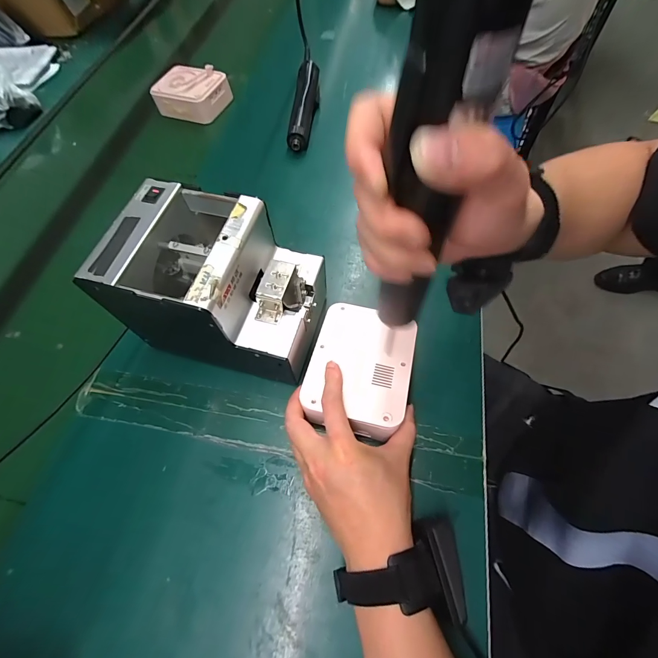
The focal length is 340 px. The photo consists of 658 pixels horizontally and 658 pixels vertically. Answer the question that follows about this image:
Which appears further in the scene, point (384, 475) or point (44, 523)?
point (44, 523)

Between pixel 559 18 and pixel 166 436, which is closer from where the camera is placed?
pixel 166 436

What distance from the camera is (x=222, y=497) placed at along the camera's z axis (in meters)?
0.330

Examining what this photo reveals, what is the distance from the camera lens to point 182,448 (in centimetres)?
35.3

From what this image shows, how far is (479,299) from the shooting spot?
0.848 ft

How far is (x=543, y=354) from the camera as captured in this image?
124.4cm

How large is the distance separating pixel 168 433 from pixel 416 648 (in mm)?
286

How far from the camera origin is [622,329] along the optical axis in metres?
1.172

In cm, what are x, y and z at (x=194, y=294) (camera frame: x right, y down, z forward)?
(-10.6, -2.7, 26.5)

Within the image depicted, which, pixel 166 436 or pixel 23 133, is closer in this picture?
pixel 166 436

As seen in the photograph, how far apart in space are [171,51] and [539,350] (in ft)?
4.993

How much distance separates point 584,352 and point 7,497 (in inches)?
59.80

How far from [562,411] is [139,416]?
0.526 metres

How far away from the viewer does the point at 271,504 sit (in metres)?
0.325

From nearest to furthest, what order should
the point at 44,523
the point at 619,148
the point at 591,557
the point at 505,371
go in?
the point at 591,557, the point at 619,148, the point at 44,523, the point at 505,371

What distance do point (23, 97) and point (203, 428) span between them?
0.802 m

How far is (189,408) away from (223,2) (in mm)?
1092

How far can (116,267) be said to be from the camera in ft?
0.913

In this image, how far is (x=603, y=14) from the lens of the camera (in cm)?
143.9

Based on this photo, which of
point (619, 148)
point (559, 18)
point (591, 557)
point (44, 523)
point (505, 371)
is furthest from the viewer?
point (559, 18)

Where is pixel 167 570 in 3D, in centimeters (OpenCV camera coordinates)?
(-14.6, 21.9, 30.4)

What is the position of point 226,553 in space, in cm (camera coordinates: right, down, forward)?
(-9.4, 20.6, 30.7)

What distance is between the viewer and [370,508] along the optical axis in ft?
0.836
